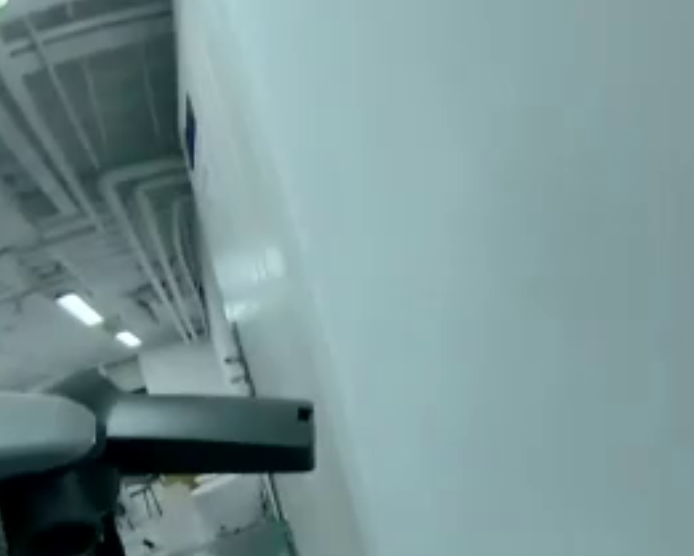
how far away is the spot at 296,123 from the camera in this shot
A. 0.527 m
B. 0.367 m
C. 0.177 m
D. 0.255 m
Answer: A
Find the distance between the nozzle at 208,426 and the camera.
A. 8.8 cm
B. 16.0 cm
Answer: B
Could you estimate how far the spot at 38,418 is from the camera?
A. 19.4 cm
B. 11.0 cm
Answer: B
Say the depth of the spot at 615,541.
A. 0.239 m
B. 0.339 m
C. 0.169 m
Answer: C
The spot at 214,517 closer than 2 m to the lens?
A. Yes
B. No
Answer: B
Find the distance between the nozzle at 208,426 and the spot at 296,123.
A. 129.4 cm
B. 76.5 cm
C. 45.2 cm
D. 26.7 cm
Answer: C
